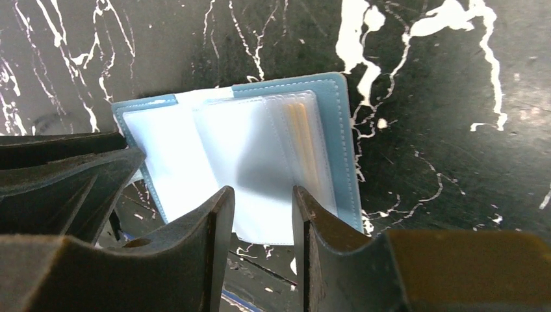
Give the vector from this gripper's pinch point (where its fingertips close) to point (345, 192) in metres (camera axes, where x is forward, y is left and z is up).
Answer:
(0.002, -0.045, 0.000)

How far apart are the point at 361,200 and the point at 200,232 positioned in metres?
0.095

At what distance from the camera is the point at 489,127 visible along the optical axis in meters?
0.108

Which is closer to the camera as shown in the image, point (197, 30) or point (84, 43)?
point (197, 30)

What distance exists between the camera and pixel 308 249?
8.6cm

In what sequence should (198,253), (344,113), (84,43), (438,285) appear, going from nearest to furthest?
(438,285), (198,253), (344,113), (84,43)

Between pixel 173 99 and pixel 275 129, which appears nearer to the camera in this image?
pixel 275 129

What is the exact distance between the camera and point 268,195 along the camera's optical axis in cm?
16.8

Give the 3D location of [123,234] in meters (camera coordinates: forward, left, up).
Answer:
(0.318, 0.173, -0.086)

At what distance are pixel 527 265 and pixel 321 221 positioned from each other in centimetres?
6.3

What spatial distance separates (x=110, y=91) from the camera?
202 mm

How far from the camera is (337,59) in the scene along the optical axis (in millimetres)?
121

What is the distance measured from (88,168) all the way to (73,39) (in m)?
0.101

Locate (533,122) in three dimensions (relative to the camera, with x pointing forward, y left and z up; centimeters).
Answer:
(10.1, -9.4, 1.3)

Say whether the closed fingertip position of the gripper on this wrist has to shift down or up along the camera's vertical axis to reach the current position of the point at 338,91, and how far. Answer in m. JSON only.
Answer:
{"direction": "up", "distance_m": 0.048}

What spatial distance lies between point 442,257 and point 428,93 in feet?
0.323

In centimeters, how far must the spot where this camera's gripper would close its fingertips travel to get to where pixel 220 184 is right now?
4.4

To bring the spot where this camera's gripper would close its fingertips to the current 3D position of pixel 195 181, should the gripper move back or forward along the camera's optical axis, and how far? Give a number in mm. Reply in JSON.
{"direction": "forward", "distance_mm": 44}

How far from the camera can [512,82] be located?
0.098 metres

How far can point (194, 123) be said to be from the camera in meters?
0.166

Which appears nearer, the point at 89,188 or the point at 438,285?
the point at 438,285

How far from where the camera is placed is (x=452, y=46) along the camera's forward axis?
101mm

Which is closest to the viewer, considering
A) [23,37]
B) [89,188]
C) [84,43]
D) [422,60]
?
[422,60]

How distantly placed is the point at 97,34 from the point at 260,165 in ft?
0.450

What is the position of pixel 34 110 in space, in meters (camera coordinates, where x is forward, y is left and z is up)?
(0.268, 0.233, 0.047)

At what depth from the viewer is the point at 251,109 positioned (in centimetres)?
14.5
